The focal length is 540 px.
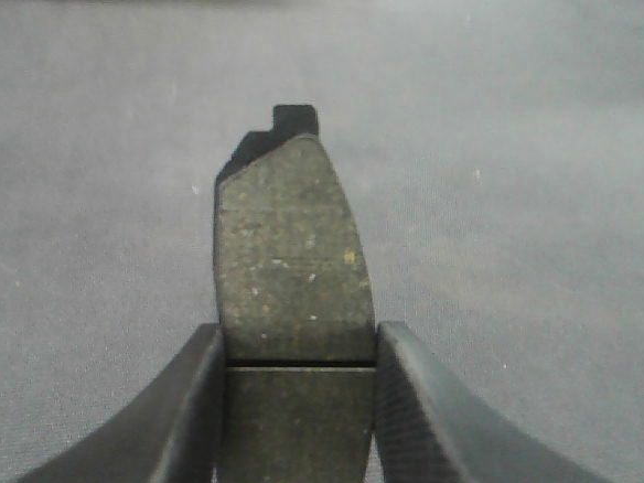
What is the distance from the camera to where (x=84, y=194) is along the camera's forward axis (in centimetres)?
45.7

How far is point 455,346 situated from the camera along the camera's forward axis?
1.279 ft

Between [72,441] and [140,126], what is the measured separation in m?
0.33

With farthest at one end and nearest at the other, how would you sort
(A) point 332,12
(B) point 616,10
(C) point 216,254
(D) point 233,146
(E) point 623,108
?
(B) point 616,10
(A) point 332,12
(E) point 623,108
(D) point 233,146
(C) point 216,254

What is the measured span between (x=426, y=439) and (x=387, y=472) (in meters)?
0.03

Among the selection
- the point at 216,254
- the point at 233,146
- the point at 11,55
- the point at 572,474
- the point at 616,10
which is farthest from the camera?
the point at 616,10

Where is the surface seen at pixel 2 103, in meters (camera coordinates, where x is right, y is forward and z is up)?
(-0.324, 0.539, 0.140)

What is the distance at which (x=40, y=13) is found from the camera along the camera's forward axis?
2.282 feet

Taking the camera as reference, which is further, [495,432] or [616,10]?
[616,10]

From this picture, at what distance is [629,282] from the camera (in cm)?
45.8

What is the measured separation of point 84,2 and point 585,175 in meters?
0.67

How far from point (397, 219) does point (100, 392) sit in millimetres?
272

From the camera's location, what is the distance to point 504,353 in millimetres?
392

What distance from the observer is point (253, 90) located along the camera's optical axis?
61.0 centimetres

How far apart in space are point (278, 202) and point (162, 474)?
66mm

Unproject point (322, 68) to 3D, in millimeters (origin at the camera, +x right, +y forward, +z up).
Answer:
(0, 667, 213)

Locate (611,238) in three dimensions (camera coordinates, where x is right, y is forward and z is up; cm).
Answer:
(25.6, 49.6, 0.3)

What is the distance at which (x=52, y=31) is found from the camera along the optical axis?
66.2 cm

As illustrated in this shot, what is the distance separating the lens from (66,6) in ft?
2.37

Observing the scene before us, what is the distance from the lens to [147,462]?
0.07 metres

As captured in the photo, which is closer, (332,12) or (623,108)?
(623,108)

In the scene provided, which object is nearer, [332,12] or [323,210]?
[323,210]

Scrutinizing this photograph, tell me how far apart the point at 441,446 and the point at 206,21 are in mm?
753
